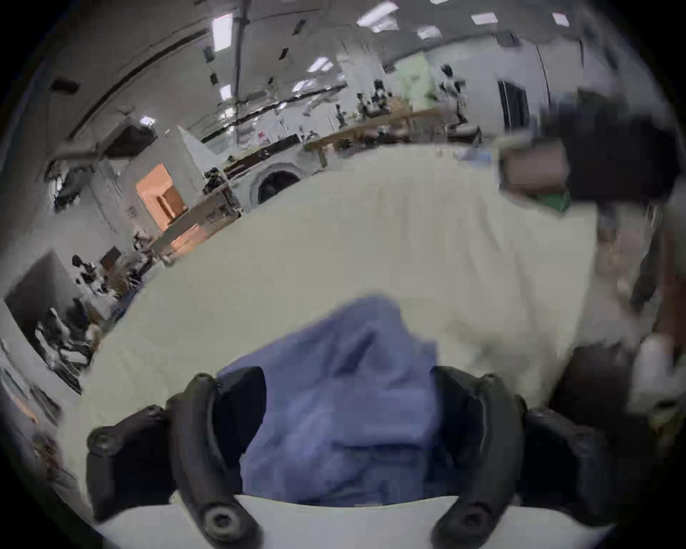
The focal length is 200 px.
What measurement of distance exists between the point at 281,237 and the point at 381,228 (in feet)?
0.845

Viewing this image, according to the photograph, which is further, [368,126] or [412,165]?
[368,126]

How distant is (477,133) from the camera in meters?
2.603

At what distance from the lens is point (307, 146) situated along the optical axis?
127.0 cm

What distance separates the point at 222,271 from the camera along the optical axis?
1.537 ft

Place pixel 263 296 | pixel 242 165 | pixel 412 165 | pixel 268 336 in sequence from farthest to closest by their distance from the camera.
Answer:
1. pixel 242 165
2. pixel 412 165
3. pixel 263 296
4. pixel 268 336

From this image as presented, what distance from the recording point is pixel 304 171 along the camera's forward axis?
1360mm

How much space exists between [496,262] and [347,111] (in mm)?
7332

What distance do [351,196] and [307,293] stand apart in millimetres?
351

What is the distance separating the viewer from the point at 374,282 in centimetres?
27.1

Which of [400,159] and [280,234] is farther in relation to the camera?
[400,159]

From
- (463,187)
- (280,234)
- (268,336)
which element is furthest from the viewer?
(280,234)

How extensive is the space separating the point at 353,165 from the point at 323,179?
0.530 feet

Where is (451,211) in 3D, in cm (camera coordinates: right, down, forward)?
(20.6, -12.2, 34.2)

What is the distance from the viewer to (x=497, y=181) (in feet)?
1.255

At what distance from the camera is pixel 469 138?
2.739 m

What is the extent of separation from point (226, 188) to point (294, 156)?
537 millimetres

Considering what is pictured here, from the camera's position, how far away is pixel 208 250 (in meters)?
0.673

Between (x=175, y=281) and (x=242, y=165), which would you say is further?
(x=242, y=165)

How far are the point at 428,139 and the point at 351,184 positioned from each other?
14.607 ft

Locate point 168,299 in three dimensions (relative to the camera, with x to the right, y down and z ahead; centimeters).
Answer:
(-54.6, 7.7, 48.0)

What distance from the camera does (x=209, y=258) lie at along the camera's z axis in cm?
59.4

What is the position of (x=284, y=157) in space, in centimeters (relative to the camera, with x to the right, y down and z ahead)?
(-41.2, -82.2, 122.8)
